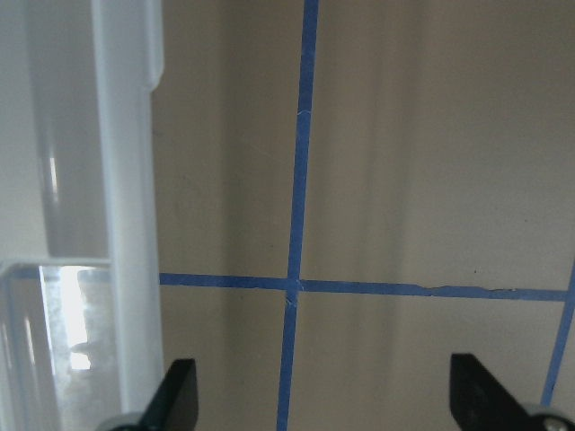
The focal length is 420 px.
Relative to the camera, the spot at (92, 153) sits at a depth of 305 mm.
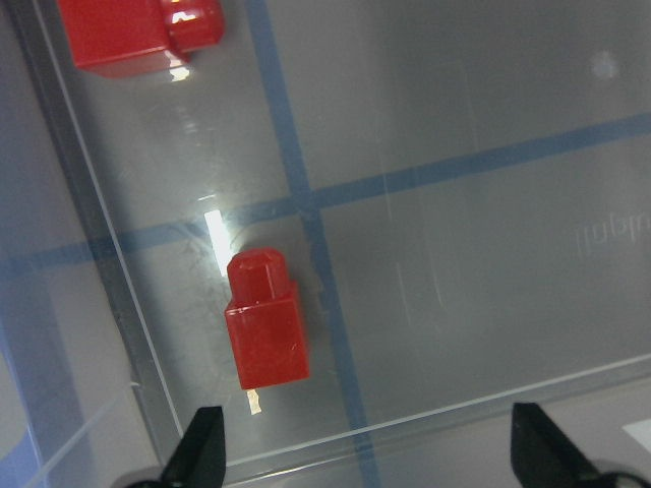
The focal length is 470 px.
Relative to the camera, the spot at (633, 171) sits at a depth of 236 mm.
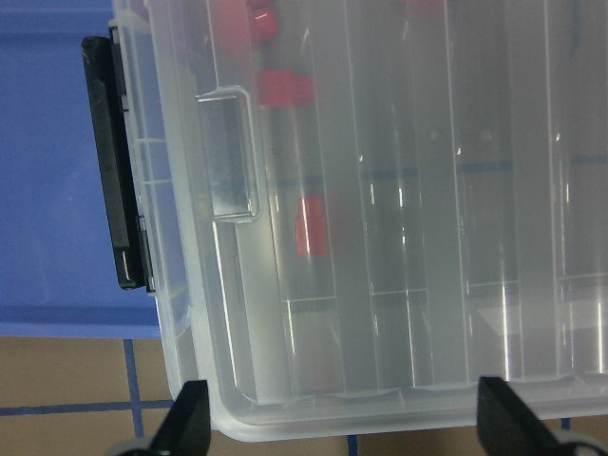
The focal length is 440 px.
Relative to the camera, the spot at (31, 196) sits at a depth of 459 mm.
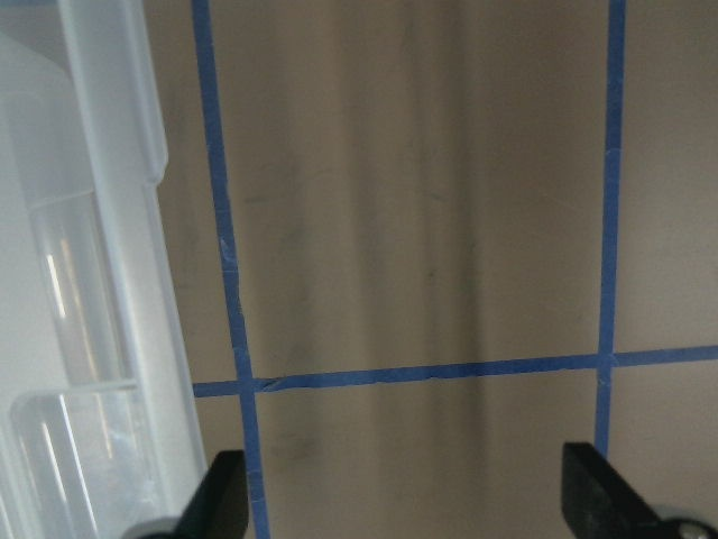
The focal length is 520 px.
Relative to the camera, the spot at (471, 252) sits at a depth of 326 mm.
